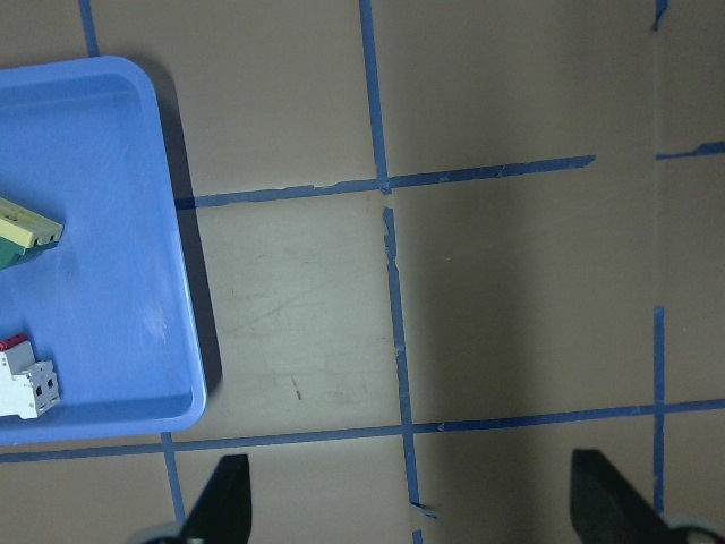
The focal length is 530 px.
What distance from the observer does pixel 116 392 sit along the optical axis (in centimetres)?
51.4

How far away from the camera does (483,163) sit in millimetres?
461

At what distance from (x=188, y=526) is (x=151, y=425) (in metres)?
0.419

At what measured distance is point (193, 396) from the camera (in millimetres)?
481

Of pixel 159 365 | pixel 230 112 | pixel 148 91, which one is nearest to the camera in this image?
pixel 148 91

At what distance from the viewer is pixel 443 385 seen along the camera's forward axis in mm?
504

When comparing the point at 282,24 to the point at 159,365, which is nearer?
the point at 282,24

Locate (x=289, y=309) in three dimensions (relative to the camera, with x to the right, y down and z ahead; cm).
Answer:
(-7.2, 3.4, 49.4)

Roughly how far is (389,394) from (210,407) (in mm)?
176

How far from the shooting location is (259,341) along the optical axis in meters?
0.501

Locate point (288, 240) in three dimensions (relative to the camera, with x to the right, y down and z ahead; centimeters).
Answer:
(-7.1, -3.0, 48.1)

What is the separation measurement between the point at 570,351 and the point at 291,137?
0.323 m

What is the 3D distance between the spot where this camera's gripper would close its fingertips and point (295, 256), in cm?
34.0

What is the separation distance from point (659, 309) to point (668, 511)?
211 millimetres

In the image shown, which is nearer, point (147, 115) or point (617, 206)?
point (147, 115)

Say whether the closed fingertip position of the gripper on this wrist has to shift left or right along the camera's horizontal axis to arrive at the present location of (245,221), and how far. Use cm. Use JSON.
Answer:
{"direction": "left", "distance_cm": 12.2}

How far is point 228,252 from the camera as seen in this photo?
484 mm

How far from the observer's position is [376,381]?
0.505 m

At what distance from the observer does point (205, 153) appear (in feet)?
1.532

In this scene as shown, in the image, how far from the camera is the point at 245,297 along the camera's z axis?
492 mm

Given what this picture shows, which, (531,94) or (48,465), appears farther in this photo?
(48,465)

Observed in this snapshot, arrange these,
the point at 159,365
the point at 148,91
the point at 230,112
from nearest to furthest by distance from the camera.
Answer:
the point at 148,91, the point at 230,112, the point at 159,365

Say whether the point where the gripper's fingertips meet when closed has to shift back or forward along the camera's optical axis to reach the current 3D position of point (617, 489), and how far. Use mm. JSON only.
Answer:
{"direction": "back", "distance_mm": 39}

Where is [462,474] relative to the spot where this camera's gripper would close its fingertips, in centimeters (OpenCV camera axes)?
(8.4, 14.1, 36.1)

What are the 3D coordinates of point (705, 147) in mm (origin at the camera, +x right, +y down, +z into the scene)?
(294, -109, 453)

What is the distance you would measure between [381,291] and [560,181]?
0.611ft

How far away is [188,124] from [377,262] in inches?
8.16
